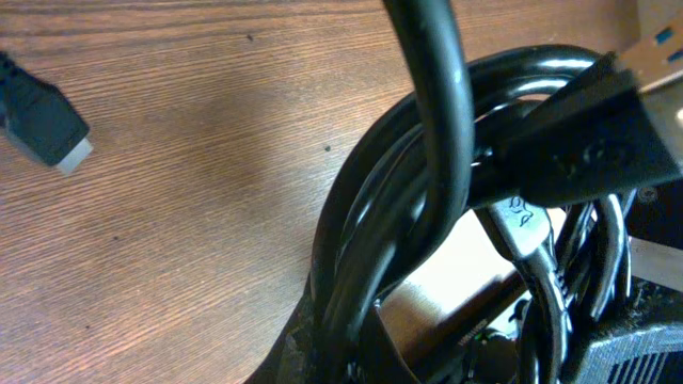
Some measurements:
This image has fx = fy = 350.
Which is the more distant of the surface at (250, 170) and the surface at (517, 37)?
The surface at (517, 37)

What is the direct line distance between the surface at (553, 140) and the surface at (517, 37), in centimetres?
Approximately 41.4 centimeters

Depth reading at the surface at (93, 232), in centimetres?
Approximately 20.0 centimeters

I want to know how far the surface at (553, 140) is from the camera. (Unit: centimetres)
Approximately 6.8 centimeters

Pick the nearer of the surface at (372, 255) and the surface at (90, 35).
The surface at (372, 255)

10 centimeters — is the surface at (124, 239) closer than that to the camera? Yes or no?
No

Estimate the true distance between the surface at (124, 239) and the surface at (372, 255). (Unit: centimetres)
Approximately 19.4 centimeters

